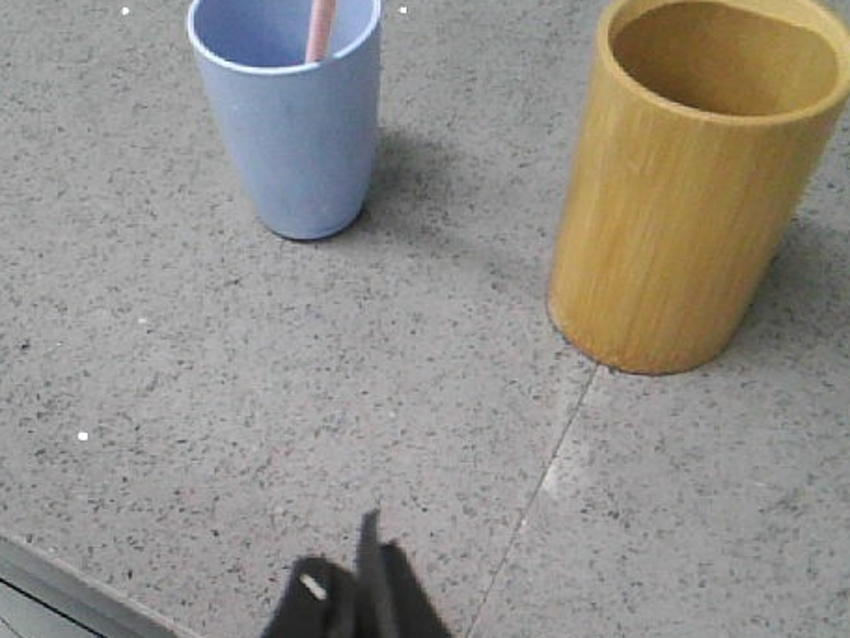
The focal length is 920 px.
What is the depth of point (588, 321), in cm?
37.5
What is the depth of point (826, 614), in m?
0.32
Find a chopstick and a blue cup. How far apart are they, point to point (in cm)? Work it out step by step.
Chopstick: at (325, 2), depth ≈ 31.9 cm
Blue cup: at (287, 103), depth ≈ 35.9 cm
Difference across the image ≈ 2.7 cm
Depth difference = 35.9 − 31.9 = 4.0 cm
Distance = √(difference across the image² + depth difference²) = √(2.7² + 4.0²) = 4.8 cm
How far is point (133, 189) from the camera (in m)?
0.47
